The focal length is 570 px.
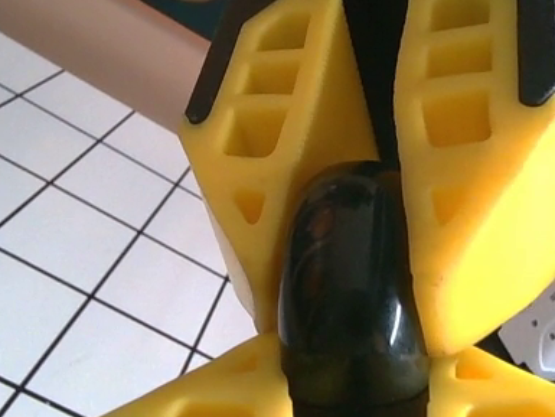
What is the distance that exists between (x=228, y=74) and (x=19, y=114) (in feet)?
1.993

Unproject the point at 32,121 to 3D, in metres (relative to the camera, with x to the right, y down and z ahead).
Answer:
(-0.264, -0.095, 0.648)

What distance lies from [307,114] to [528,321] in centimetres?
45.9

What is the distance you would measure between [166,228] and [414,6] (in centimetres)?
54.7

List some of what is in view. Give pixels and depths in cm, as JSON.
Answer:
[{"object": "black case", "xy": [351, 335], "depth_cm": 7.2}]

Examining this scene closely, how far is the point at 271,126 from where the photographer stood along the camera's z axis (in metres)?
0.101

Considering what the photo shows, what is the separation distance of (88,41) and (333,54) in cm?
75.6

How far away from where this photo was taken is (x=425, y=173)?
8.0 cm

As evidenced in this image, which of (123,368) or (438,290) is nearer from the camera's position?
(438,290)

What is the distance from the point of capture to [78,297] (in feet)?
1.686

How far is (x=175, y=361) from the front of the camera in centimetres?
51.2

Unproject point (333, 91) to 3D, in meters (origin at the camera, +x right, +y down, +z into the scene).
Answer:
(0.011, -0.022, 0.105)

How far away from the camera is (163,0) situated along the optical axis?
29.00 inches

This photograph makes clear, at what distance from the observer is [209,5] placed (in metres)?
0.727

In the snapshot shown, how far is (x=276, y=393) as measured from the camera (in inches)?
2.90

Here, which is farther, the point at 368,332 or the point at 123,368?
the point at 123,368

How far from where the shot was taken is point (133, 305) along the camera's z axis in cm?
53.4

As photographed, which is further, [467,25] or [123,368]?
[123,368]
